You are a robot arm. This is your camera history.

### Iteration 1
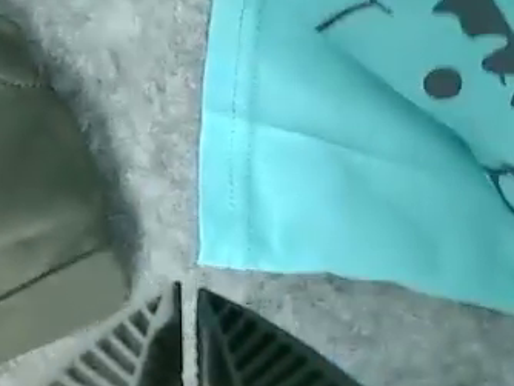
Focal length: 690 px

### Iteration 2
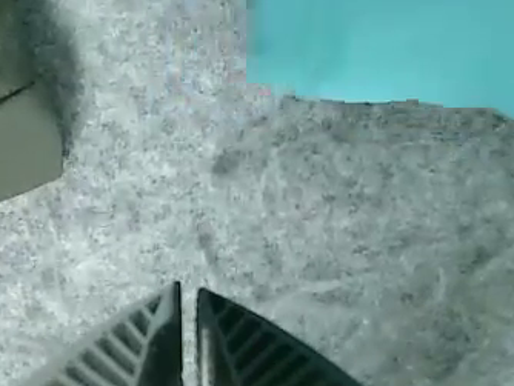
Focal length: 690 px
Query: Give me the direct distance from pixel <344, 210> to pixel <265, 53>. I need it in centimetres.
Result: The vector from pixel <344, 210> to pixel <265, 53> has a length of 5.1 centimeters.

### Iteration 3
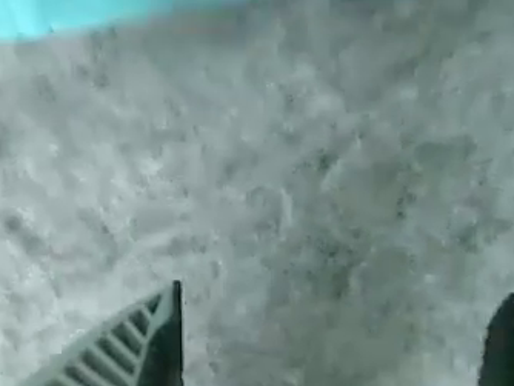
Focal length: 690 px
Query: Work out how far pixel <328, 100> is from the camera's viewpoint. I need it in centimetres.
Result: Pixel <328, 100> has a depth from the camera of 16.9 centimeters.
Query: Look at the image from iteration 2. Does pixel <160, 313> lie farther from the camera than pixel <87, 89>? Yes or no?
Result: no
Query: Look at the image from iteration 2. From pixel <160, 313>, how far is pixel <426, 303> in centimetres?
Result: Pixel <160, 313> and pixel <426, 303> are 11.6 centimeters apart.
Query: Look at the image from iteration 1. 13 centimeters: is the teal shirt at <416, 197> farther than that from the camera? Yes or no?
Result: yes
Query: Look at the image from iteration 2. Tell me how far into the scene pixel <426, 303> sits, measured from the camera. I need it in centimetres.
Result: The estimated depth of pixel <426, 303> from the camera is 21.3 centimeters.
